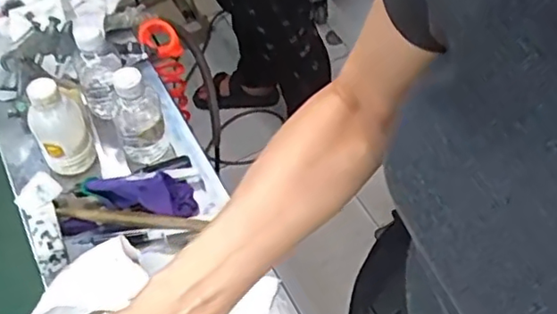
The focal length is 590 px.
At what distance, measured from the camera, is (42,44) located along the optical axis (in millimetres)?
764

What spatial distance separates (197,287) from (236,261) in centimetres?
3.1

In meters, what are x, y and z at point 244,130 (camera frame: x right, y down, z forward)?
(-0.103, -0.079, 1.758)

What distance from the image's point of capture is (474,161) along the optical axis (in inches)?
9.88

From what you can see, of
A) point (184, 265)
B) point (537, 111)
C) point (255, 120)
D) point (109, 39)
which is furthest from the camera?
point (255, 120)

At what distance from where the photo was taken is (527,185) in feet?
0.759

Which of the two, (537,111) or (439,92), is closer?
(537,111)

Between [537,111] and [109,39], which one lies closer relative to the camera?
[537,111]

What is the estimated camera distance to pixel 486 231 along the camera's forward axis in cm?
24.9

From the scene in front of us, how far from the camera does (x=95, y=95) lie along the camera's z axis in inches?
30.85

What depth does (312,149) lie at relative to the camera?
42.0 cm

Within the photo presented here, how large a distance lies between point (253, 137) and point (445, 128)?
59.05 inches

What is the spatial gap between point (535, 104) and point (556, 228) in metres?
0.048

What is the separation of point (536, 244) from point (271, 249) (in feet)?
0.688

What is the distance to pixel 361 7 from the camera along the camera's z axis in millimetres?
2143

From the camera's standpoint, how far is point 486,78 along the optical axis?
232mm

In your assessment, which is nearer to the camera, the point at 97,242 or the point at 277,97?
the point at 97,242

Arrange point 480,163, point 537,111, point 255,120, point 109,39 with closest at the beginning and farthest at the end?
point 537,111
point 480,163
point 109,39
point 255,120

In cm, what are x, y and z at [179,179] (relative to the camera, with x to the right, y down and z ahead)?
(-12.1, 2.8, 72.3)

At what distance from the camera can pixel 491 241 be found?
0.248m

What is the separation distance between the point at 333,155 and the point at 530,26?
22.3cm

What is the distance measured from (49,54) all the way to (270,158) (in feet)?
1.563

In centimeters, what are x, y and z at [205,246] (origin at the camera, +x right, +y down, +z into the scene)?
(-5.0, 6.1, 40.2)
